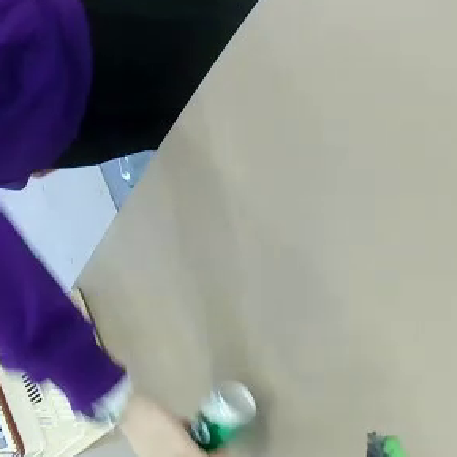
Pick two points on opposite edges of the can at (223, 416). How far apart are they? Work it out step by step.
Actual span: about 5.1 cm
Opposite edges: (207, 400), (237, 430)
Apparent span = sqrt((237 - 207)^2 + (430 - 400)^2) = 42 px
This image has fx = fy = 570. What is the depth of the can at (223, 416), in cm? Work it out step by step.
Distance = focal length * actual span / apparent span = 570 * 5.1 / 42 = 69.2 cm
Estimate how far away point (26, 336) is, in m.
0.54
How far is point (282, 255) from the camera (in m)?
0.59
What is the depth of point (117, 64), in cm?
72.5
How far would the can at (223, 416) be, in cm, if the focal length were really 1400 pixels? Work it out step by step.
Distance = focal length * actual span / apparent span = 1400 * 5.1 / 42 = 170.0 cm
